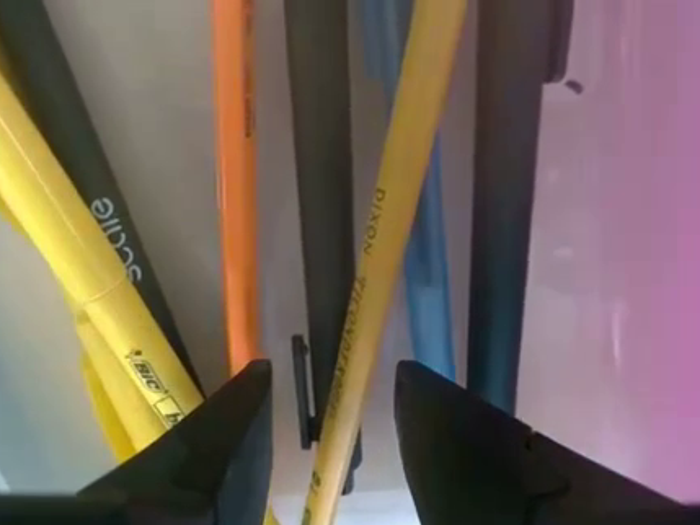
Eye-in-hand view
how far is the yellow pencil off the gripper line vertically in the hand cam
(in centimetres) 2.7 cm up
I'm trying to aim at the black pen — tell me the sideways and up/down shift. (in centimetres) 0.5 cm left; 3.9 cm up
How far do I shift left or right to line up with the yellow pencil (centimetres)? 0.5 cm right
